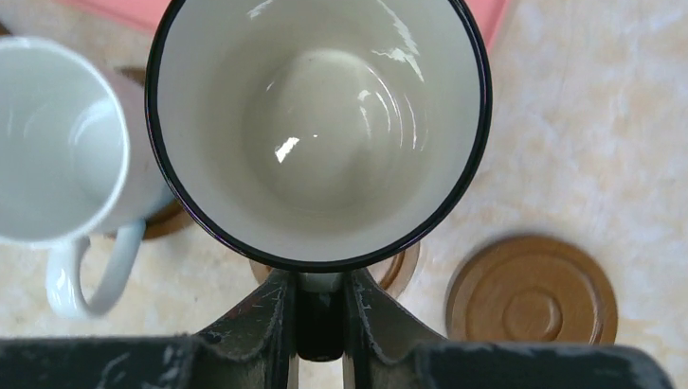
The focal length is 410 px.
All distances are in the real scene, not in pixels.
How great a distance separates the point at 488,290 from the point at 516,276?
0.020 meters

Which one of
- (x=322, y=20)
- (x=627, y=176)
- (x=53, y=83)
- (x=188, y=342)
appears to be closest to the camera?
(x=188, y=342)

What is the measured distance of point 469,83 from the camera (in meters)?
0.110

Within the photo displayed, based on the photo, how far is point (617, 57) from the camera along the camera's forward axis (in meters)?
0.271

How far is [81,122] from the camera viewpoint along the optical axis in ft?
0.802

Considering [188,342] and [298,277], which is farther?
[298,277]

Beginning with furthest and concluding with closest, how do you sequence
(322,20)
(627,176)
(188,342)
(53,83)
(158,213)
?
1. (627,176)
2. (158,213)
3. (53,83)
4. (322,20)
5. (188,342)

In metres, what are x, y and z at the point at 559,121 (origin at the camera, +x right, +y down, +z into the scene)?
(0.142, -0.048, 0.272)

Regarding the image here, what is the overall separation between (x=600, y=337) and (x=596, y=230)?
0.228 ft

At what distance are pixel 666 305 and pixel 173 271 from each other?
332 millimetres

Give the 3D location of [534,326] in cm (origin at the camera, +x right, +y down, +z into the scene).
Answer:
(12.5, 8.7, 26.9)

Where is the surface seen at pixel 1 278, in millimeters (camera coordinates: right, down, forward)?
(-229, 56, 264)

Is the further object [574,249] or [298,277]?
[574,249]

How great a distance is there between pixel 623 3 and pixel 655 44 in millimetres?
35

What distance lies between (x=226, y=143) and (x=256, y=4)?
41 millimetres

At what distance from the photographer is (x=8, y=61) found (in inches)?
6.77

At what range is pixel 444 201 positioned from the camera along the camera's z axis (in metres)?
0.106

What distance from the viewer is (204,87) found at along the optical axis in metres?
0.116

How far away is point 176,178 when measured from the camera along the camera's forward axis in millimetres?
106

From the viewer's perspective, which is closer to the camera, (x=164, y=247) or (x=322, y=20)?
(x=322, y=20)

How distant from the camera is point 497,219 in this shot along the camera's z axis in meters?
0.273

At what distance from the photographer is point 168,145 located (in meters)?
0.106

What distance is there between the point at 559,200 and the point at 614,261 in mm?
57
